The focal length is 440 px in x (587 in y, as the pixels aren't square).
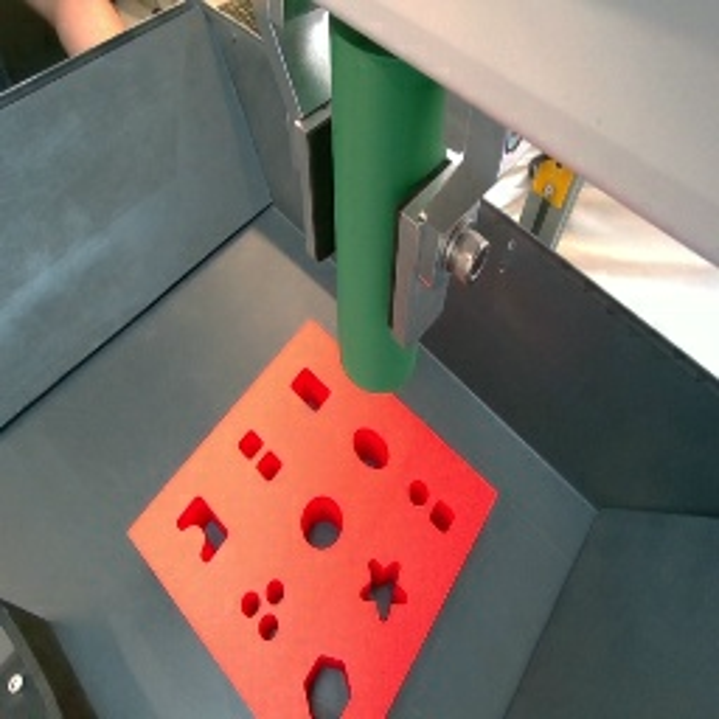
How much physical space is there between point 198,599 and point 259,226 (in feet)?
1.21

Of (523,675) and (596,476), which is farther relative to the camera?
(596,476)

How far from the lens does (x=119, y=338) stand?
50.6 centimetres

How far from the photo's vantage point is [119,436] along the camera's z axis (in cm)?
45.5

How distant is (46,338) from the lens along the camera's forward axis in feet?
1.54

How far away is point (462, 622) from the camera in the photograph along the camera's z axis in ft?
1.28

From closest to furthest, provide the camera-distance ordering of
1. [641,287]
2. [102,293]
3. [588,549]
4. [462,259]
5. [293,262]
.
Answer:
[462,259]
[588,549]
[641,287]
[102,293]
[293,262]

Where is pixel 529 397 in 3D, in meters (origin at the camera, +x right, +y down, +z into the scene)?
(0.181, 0.029, 0.443)

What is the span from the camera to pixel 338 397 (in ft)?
1.40

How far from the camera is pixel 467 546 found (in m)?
0.37

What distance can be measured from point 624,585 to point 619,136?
40.2 centimetres

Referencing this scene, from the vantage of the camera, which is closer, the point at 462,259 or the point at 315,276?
the point at 462,259

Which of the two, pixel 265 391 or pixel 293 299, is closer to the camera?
pixel 265 391

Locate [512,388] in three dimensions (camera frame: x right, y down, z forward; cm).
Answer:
(16.7, 2.3, 45.4)

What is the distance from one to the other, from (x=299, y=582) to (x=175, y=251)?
346 millimetres

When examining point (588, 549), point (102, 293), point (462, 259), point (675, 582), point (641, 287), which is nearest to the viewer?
point (462, 259)

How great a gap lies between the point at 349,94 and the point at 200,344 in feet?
1.43

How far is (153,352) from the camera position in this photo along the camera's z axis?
0.50 meters

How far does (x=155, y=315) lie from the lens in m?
0.52

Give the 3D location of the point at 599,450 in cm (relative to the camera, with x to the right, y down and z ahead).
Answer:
(23.5, 6.5, 41.2)

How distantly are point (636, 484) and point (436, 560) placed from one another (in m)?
0.20

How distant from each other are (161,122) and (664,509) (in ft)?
2.03

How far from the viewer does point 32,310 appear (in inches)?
18.21
